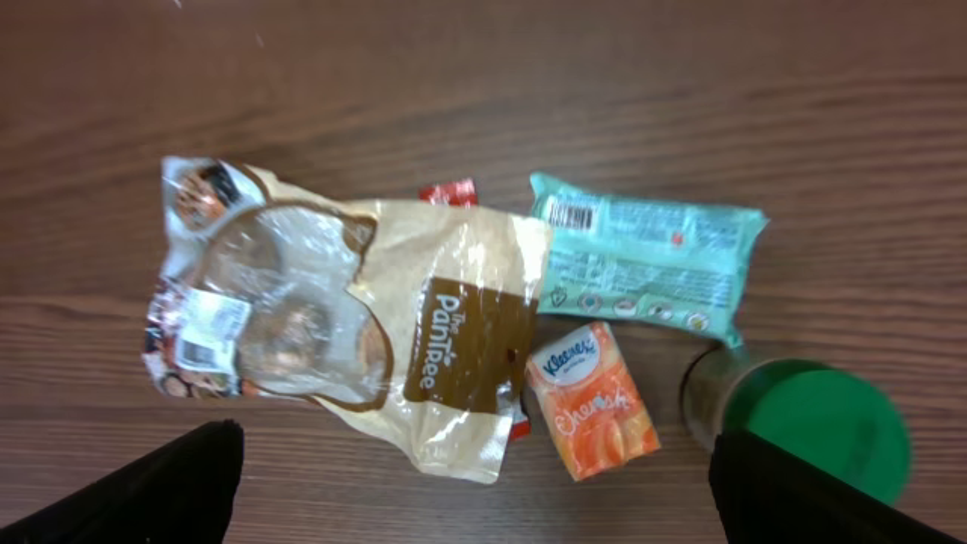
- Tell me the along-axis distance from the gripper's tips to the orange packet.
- Approximately 146 mm.
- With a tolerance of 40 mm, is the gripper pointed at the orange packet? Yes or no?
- No.
